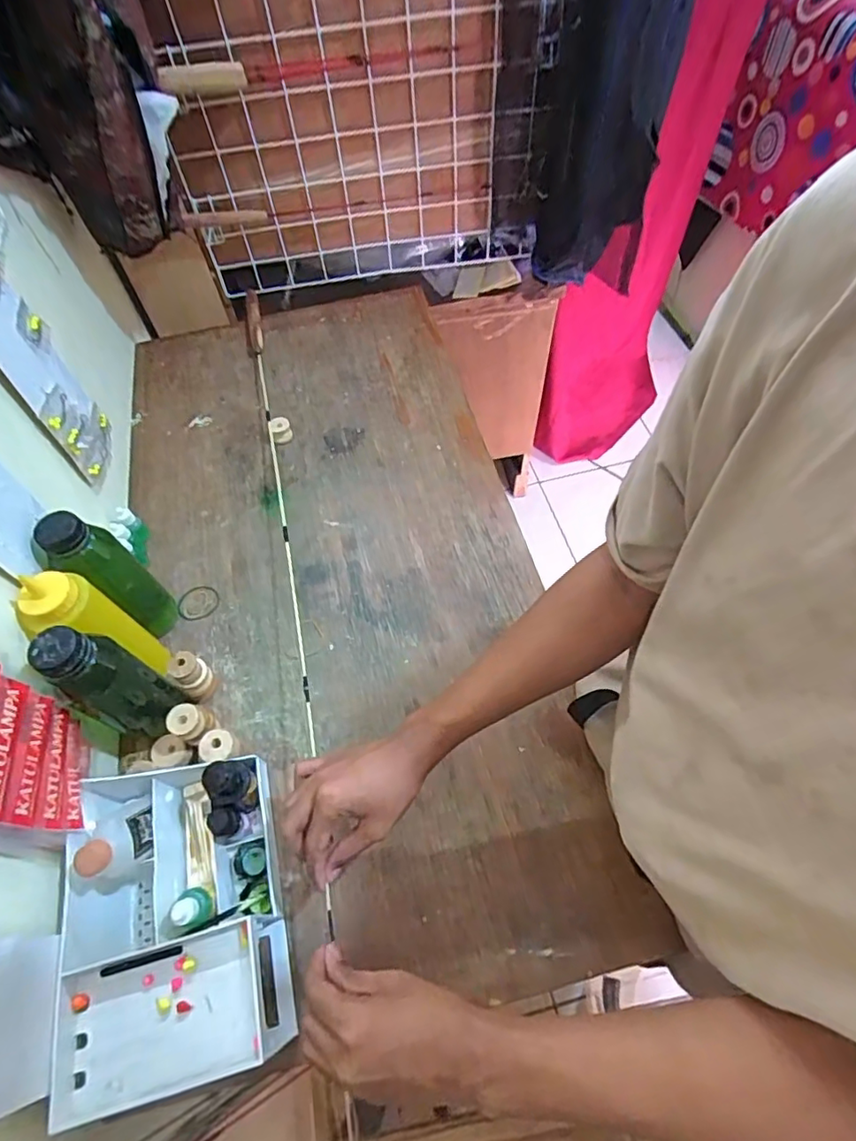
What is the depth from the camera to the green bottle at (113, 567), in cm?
59.0
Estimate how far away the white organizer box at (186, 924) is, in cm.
47.6
